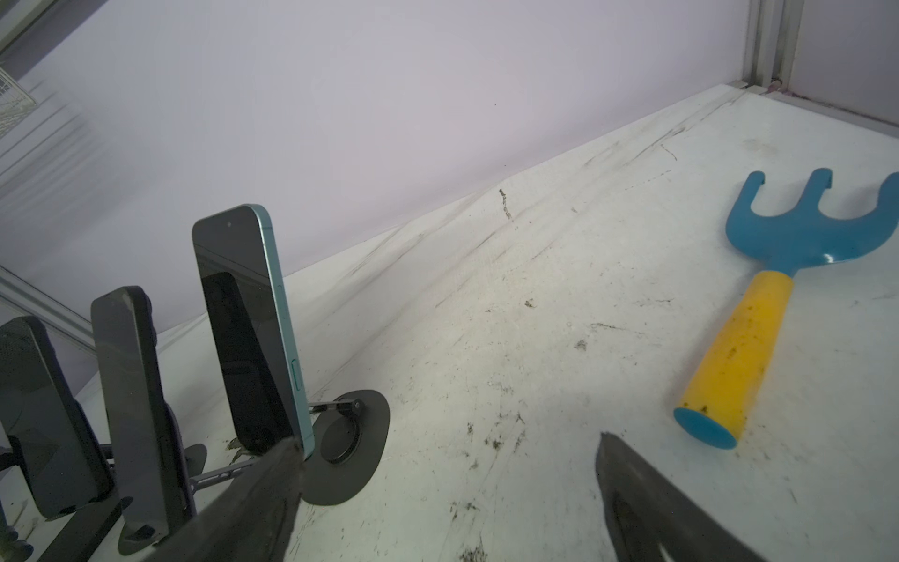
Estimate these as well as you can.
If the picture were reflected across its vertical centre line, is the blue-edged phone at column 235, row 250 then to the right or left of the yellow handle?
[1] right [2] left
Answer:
[1] right
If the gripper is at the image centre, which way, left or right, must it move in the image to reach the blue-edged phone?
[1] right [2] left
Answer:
[2] left
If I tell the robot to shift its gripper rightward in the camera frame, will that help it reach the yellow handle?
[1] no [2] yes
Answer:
[2] yes
